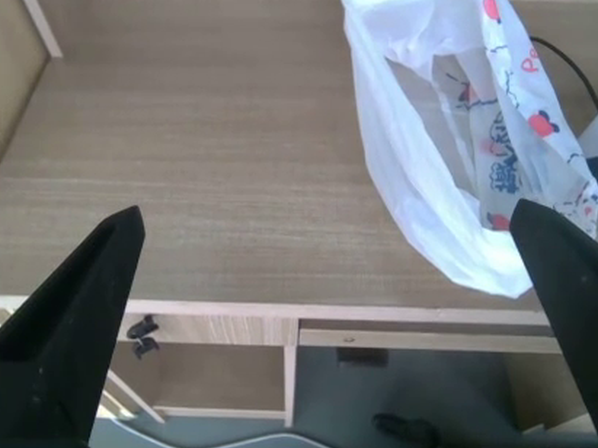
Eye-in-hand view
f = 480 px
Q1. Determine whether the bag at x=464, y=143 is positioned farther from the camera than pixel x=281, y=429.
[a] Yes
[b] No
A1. b

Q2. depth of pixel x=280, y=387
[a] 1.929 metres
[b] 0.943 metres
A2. b

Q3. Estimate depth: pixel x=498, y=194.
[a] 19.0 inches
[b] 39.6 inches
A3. a

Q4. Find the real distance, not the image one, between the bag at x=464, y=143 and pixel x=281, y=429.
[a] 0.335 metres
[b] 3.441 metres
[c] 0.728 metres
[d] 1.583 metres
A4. c

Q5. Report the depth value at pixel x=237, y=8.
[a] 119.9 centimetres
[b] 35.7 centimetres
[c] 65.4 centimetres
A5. c

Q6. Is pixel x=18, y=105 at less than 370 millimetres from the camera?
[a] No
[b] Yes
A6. a

